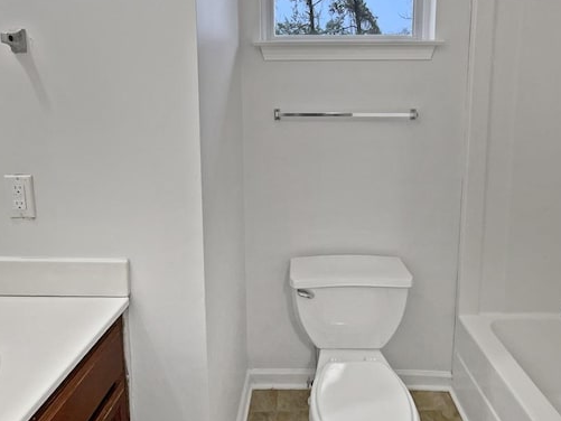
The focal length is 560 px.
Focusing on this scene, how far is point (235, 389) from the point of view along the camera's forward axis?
6.97 feet

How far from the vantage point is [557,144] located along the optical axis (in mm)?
2302

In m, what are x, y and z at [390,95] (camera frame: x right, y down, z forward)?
(0.44, -0.46, 2.28)

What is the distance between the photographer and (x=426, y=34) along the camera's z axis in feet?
7.53

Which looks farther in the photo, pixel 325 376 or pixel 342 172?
pixel 342 172

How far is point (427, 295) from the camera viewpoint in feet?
8.07

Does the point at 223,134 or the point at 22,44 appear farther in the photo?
the point at 223,134

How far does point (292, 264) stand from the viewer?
228 cm

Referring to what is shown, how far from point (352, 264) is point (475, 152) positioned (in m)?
0.68

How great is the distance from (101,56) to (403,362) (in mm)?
1861

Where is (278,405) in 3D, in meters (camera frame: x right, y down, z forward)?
(-0.01, 0.85, 2.42)

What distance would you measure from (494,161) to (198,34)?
1.45 m

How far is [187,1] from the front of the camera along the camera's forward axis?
52.5 inches

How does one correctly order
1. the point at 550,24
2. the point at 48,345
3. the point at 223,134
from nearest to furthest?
the point at 48,345 → the point at 223,134 → the point at 550,24

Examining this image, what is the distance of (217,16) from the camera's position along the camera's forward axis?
168 cm

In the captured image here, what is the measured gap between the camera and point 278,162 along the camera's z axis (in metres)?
2.35

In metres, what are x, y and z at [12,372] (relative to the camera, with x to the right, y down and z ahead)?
(-0.51, 0.31, 1.08)

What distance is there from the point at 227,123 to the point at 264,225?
624mm

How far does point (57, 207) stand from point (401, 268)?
133 cm

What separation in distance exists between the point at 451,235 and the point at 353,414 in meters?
1.02

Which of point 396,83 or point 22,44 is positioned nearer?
point 22,44

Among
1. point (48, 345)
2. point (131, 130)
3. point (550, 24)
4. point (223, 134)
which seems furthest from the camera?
point (550, 24)

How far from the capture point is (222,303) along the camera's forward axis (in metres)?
1.79
